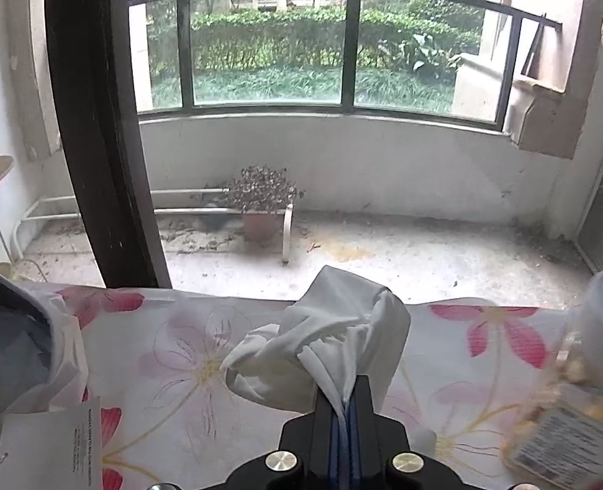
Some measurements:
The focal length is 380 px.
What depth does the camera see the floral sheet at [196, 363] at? 27 cm
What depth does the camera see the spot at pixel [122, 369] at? 26 cm
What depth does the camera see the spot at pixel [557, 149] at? 147 cm
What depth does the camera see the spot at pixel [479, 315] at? 30 cm
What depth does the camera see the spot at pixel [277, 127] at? 164 cm
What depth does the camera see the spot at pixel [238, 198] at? 158 cm
